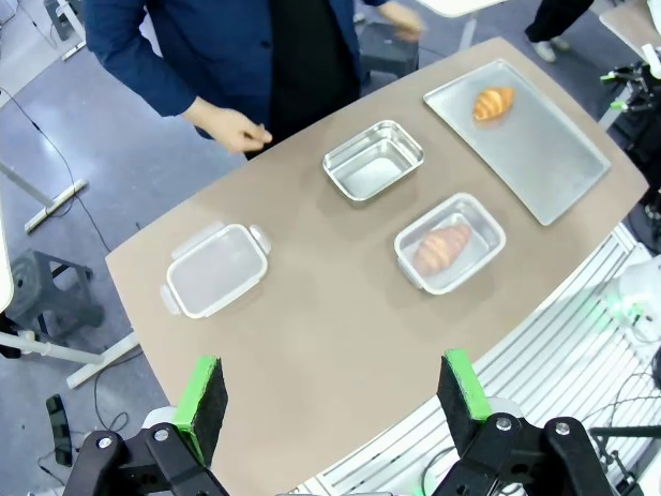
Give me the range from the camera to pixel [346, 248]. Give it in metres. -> Around 0.734 m.
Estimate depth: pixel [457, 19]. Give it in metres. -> It's roughly 2.239 m from the lens.
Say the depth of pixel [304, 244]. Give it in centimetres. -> Somewhere near 74.0 cm.
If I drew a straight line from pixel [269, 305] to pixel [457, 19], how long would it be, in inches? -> I get 97.1 in.
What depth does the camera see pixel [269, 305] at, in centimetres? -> About 70.1 cm from the camera.
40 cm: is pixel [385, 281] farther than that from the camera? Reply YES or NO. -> YES
